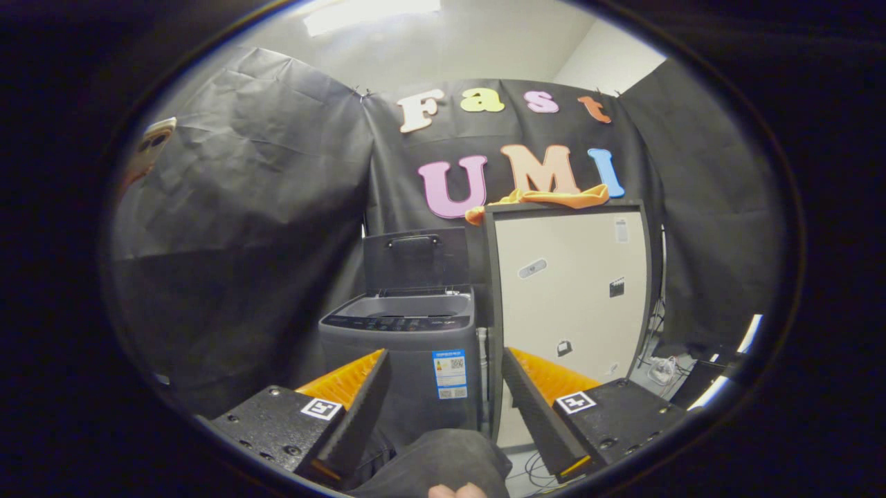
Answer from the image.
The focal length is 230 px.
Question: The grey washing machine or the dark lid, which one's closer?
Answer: The grey washing machine

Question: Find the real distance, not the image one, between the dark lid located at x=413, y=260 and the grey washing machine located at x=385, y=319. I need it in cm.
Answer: 26.8 cm

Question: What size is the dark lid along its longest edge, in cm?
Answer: 33.2 cm

